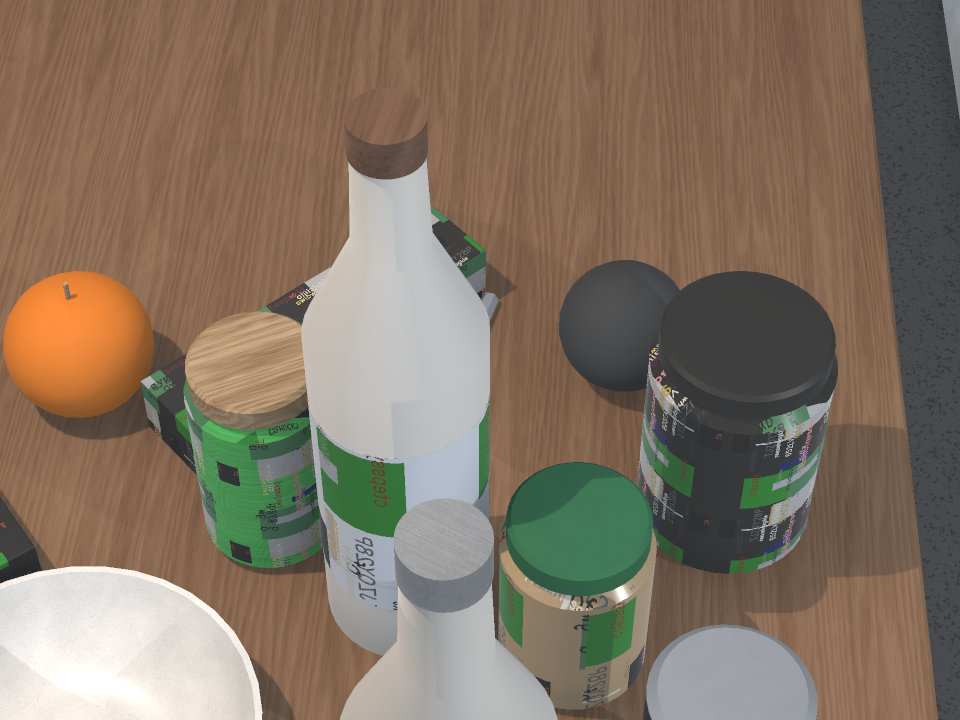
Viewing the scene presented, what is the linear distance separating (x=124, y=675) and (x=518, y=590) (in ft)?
0.635

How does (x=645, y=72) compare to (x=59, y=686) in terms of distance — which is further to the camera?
(x=645, y=72)

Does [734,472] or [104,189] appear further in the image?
[104,189]

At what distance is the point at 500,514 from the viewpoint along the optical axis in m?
0.970

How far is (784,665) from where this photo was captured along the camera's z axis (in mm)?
771

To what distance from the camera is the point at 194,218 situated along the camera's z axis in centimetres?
110.3

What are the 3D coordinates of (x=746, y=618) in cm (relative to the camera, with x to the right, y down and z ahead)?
(12.5, 12.1, 93.0)

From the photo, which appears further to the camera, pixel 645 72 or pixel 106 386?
pixel 645 72

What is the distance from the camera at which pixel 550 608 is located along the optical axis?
2.737 feet

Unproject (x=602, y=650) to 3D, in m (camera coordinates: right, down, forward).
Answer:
(0.053, 0.125, 0.858)

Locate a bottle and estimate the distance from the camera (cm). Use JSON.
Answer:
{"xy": [391, 369], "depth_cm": 76.9}

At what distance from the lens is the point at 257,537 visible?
924 millimetres

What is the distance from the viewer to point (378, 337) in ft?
2.505

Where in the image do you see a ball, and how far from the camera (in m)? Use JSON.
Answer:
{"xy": [614, 322], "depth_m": 0.973}

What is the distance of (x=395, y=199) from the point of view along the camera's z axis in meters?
0.725

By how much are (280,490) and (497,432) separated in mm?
146

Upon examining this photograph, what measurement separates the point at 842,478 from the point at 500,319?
0.199 m

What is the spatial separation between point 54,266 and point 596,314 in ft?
1.008

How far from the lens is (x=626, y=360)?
3.206ft
